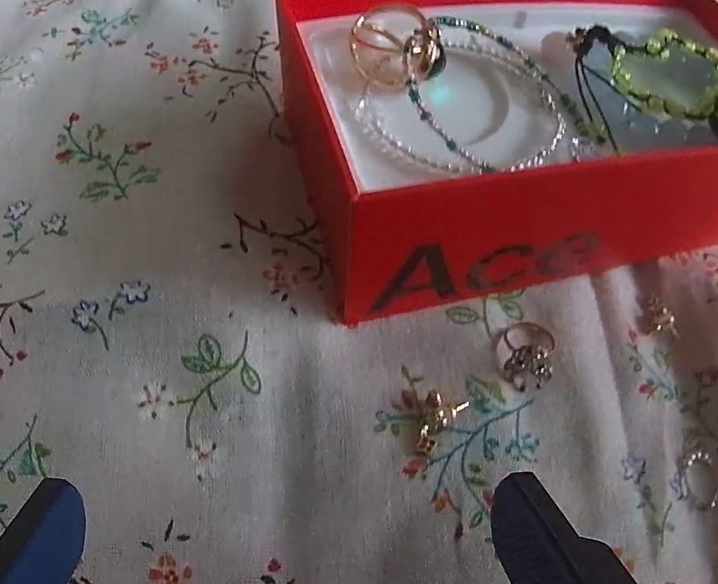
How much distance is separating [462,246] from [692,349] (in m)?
0.094

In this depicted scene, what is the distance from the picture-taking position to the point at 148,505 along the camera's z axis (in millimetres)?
134

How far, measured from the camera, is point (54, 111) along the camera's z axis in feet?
0.660

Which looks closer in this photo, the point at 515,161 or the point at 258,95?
the point at 515,161

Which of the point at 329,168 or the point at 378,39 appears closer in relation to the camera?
the point at 329,168

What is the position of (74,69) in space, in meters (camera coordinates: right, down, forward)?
(-0.117, -0.096, 0.215)

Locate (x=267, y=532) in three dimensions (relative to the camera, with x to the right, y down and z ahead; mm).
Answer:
(-22, 59, 136)

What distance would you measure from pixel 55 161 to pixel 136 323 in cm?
8.0

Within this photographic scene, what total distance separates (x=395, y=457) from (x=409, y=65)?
0.111 metres

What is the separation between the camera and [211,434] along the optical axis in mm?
148

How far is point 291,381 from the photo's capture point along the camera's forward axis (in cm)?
15.8

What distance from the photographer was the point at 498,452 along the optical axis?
15.4 centimetres

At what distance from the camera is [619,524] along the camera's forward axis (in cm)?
14.4

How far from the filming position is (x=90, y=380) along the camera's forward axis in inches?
5.81

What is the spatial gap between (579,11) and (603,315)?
114 mm

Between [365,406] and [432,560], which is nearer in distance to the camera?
[432,560]

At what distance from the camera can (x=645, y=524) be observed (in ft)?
0.473
